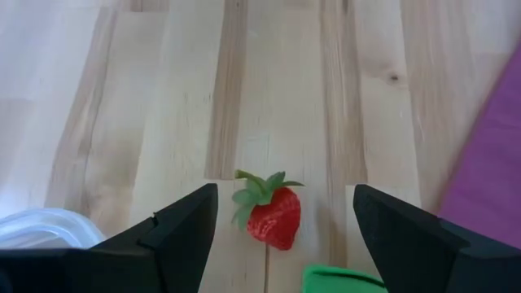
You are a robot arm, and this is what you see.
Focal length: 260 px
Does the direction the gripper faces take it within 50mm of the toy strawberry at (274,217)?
Yes.

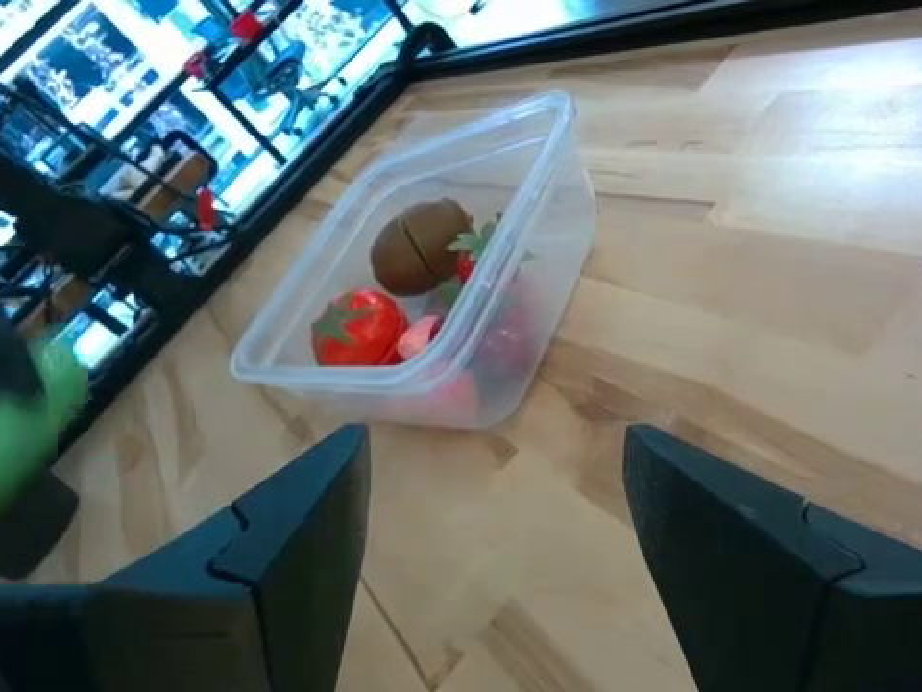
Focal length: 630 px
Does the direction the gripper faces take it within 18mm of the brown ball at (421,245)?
No.

